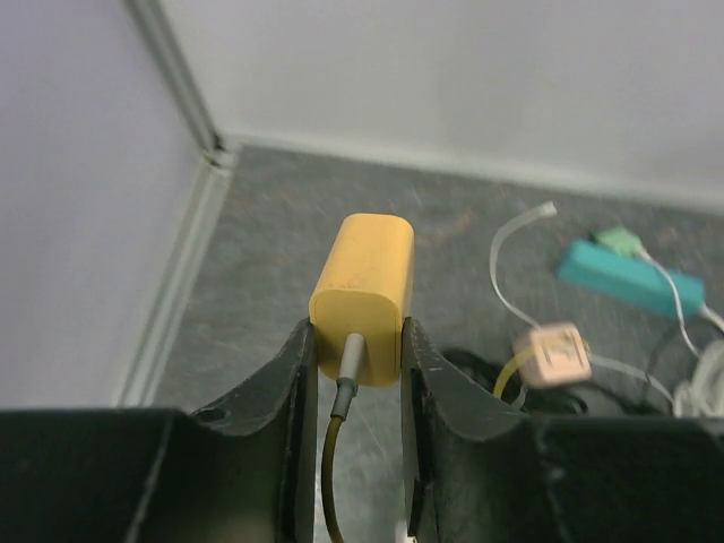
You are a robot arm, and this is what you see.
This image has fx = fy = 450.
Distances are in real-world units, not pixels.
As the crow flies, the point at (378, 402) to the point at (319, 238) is 22 centimeters.
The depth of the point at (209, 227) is 60 centimeters.
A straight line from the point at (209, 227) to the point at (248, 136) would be 16 centimeters long.
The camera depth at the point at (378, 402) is 51 centimeters.
